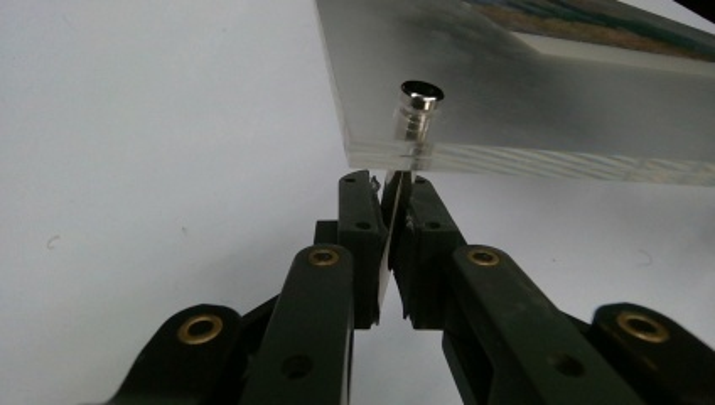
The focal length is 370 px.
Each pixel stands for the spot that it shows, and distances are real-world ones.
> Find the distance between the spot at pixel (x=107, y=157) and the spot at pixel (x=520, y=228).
~19.4 cm.
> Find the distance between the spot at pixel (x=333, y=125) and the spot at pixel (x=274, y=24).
~9.3 cm.
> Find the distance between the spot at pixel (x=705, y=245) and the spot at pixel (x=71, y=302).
~30.1 cm.
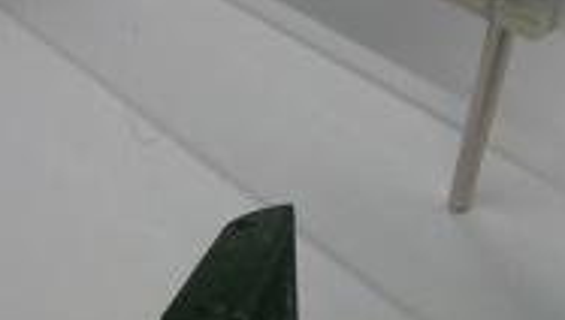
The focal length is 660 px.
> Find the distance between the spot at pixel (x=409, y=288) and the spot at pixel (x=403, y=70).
~7.9 cm.
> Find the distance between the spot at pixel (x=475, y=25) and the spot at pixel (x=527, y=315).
~10.9 cm.
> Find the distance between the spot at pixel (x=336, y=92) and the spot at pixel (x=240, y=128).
~3.2 cm.
